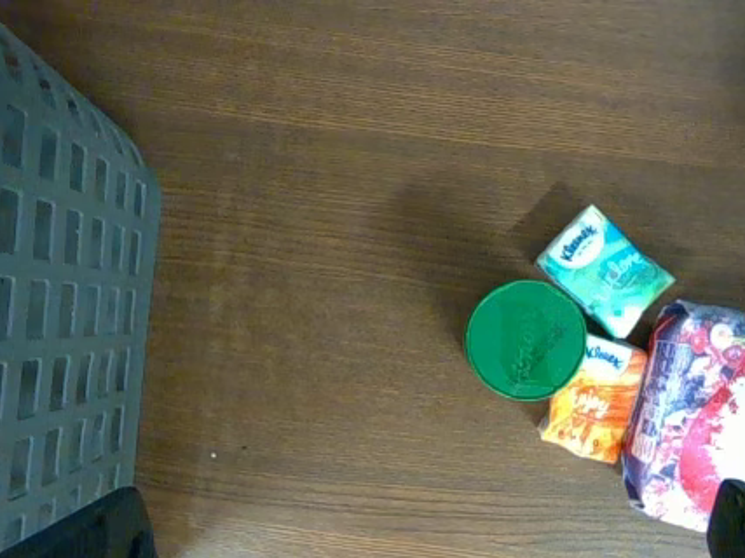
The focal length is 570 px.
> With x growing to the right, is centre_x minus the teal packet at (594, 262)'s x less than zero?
yes
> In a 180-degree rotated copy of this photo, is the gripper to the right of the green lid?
yes
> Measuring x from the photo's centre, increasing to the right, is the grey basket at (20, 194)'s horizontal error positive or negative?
negative
